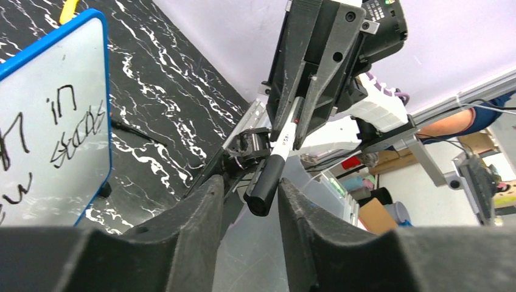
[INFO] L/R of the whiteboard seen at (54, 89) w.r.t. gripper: left
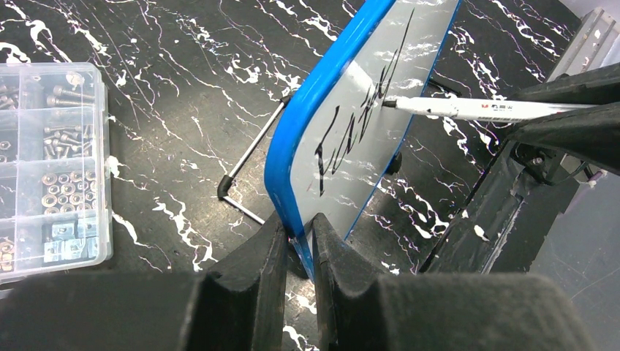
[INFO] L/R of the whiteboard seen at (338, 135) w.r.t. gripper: right
